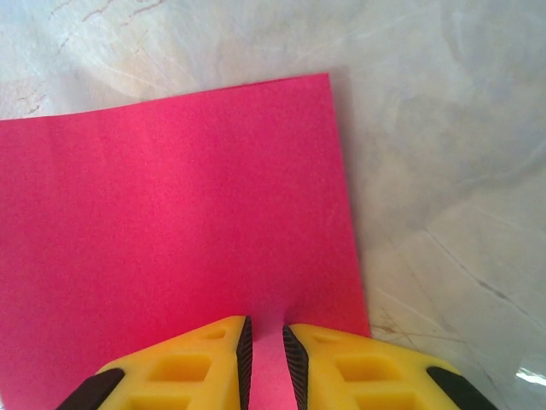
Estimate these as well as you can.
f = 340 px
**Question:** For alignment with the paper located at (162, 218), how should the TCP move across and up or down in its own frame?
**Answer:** Left by 2.9 cm; up by 3.2 cm.

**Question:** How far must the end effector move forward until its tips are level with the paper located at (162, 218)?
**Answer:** About 0.8 cm.

